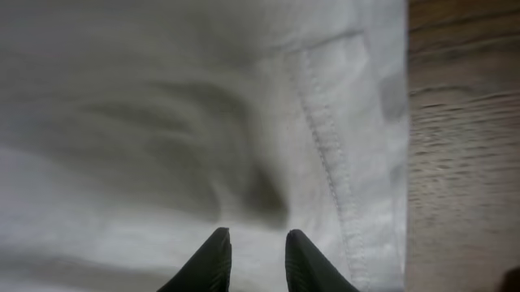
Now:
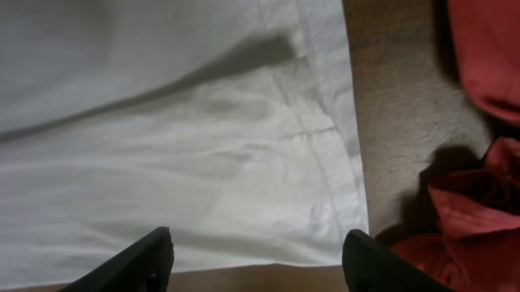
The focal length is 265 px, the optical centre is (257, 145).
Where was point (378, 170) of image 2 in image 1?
[437, 263]
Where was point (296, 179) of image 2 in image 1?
hidden
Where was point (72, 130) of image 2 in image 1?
out of view
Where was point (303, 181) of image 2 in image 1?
hidden
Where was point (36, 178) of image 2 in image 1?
out of view
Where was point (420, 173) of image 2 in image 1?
[509, 272]
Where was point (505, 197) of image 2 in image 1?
out of view
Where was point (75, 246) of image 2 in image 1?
out of view
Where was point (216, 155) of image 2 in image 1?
[173, 225]
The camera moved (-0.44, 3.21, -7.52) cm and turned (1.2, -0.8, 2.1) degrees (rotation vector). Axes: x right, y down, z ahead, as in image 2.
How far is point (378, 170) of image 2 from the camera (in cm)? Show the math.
In image 1: (437, 263)
Lens distortion: small
With the camera's turn undone = (437, 263) rotated by (-1.2, 0.8, -2.1) degrees = (449, 264)
Disparity in y = 264 - 170 = 94 px
Pixels from centre = 264 - 145 = 119 px
Depth = (focal length * move down - pixels from centre * move ahead) / disparity = (265 * 3.21 - 119 * (-7.52)) / 94 = (850.65 - (-894.88)) / 94 = 1745.53 / 94 = 18.6 cm
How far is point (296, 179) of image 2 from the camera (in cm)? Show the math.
In image 1: hidden, so can't triangulate
Depth by eye ≈ 19.5 cm
